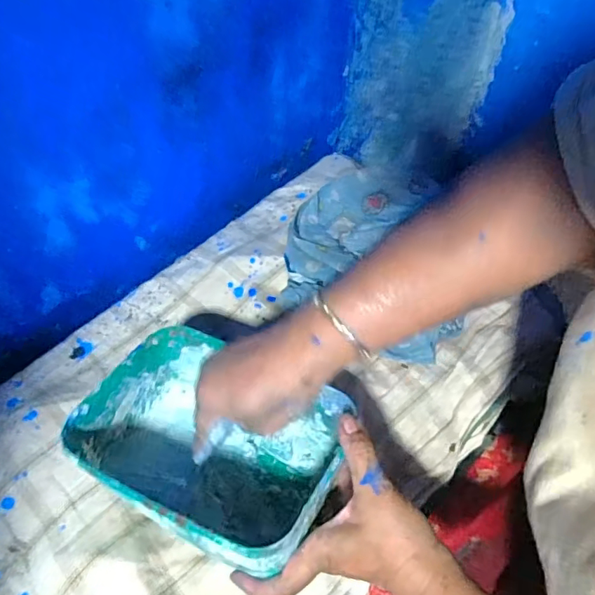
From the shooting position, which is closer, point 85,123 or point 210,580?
point 210,580

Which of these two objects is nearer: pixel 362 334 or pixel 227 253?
pixel 362 334

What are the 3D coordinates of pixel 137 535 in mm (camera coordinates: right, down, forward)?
(-132, 197, 420)

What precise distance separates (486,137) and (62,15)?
894 mm

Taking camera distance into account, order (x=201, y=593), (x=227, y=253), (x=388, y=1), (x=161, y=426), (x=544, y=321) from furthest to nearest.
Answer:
1. (x=388, y=1)
2. (x=227, y=253)
3. (x=544, y=321)
4. (x=161, y=426)
5. (x=201, y=593)

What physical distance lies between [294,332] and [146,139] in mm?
355

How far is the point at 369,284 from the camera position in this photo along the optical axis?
1.054 feet

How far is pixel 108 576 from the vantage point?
398 mm

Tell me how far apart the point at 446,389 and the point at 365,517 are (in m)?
0.182

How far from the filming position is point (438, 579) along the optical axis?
0.328 meters

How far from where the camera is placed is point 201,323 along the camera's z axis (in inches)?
21.19

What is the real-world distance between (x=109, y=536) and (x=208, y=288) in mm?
258

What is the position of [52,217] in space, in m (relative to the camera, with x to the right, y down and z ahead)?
(-0.255, -0.083, 0.527)

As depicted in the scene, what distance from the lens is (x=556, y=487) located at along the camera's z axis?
0.286 meters

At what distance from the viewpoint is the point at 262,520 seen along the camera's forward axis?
1.334 feet

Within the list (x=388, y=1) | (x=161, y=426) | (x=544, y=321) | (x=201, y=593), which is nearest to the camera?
(x=201, y=593)

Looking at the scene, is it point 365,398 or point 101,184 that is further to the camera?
point 101,184

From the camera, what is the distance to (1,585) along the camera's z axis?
0.412 meters

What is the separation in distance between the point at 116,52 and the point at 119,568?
1.499ft

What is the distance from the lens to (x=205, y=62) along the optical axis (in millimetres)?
564

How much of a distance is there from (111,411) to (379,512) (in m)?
0.236

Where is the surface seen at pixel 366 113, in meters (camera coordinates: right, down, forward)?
(0.113, -0.301, 0.828)

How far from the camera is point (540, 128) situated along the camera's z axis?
105.8 cm
